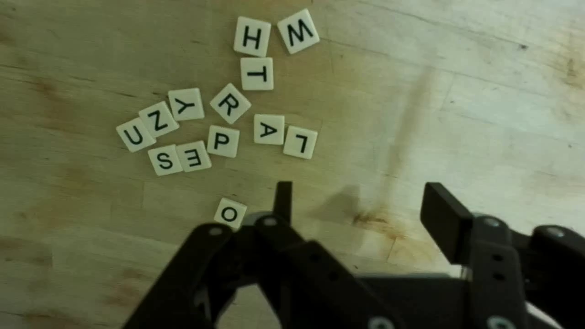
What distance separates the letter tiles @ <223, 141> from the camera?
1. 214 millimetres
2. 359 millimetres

1

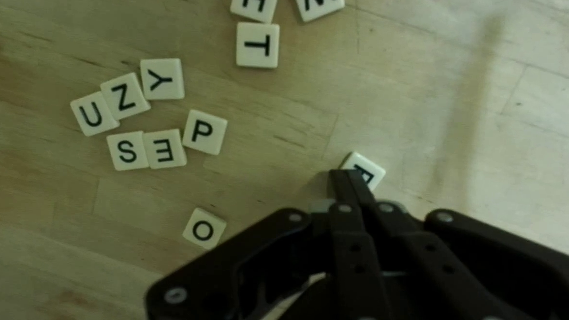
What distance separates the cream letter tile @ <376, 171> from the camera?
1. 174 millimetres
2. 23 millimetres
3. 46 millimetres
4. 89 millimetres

1

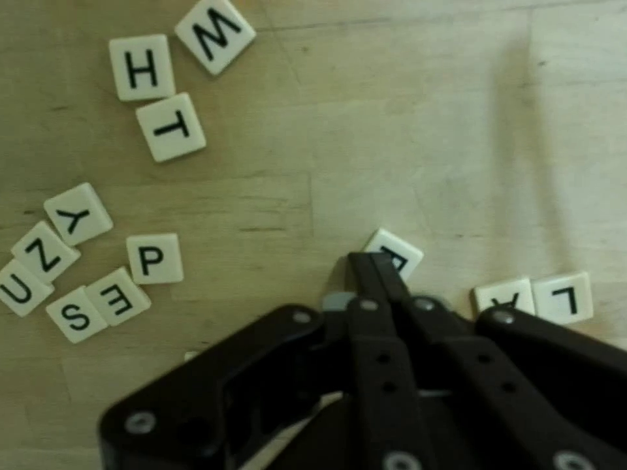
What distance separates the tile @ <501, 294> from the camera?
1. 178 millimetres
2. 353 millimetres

1

